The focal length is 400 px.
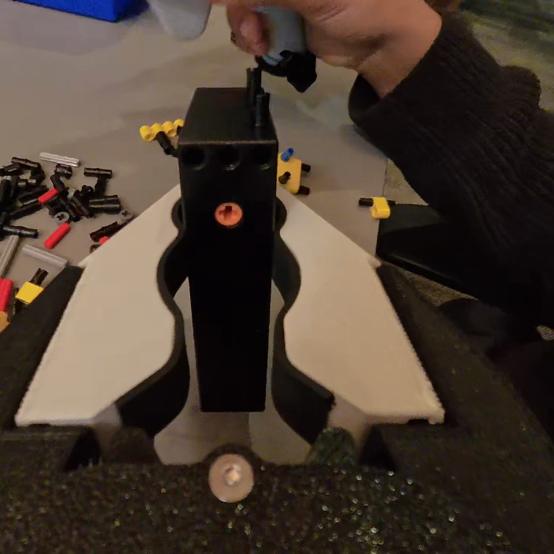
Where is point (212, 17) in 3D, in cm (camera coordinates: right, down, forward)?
(-6.4, -25.4, 34.9)

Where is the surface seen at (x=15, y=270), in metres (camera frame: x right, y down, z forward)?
(-0.128, -0.004, 0.180)

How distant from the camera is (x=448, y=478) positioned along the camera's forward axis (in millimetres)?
63

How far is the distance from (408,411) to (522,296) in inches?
11.09

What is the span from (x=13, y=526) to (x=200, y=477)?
23mm

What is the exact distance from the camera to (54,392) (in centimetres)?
6.5

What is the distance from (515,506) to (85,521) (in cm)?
5.6

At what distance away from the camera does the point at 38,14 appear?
29.1 cm

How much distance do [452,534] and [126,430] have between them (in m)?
0.045

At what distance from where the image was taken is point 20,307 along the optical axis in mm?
171

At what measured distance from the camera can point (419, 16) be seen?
22.7 centimetres

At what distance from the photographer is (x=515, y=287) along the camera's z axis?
303 mm

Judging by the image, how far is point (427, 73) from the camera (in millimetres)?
240

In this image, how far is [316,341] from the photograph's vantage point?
79 millimetres

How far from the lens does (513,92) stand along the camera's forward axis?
0.246 m

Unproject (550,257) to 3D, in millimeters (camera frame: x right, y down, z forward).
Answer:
(169, -16, 271)
